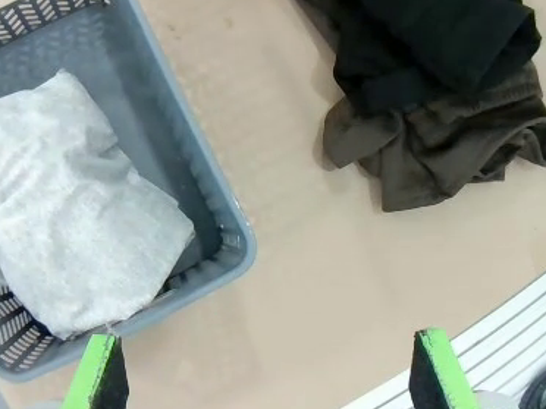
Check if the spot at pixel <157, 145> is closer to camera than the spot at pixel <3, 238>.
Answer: No
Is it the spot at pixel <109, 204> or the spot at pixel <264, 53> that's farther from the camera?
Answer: The spot at pixel <264, 53>
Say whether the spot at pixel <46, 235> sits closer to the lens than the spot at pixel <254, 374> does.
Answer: Yes
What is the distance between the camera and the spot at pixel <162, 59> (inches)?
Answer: 14.8 in
